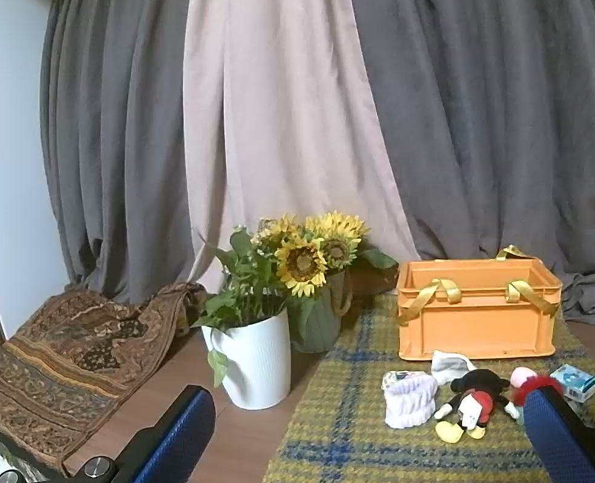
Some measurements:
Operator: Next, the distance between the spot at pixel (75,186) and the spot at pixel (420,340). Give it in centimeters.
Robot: 110 centimetres
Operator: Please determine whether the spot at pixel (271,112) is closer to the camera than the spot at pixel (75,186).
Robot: yes
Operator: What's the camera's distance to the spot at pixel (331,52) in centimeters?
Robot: 74 centimetres
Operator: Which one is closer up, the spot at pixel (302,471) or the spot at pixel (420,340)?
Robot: the spot at pixel (302,471)
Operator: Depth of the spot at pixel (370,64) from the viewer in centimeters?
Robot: 76 centimetres
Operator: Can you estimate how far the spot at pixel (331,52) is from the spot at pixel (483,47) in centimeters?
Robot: 32 centimetres
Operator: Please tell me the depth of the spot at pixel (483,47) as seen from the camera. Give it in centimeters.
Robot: 64 centimetres
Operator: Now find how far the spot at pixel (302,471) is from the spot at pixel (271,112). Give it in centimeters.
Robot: 69 centimetres
